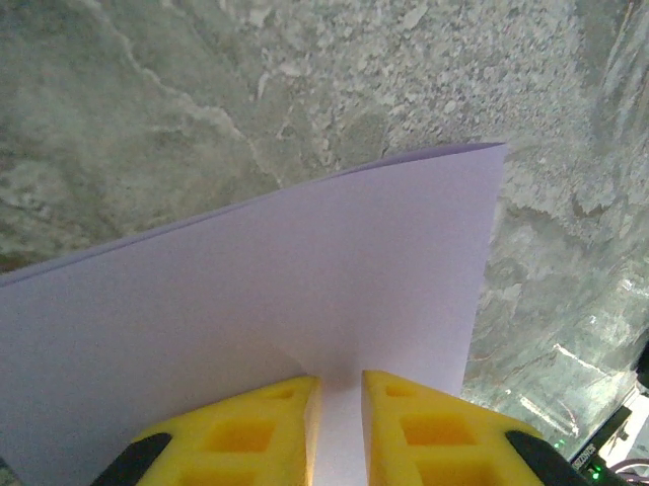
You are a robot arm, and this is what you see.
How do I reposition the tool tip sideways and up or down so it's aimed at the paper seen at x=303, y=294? Left by 0.2 inches, up by 1.1 inches
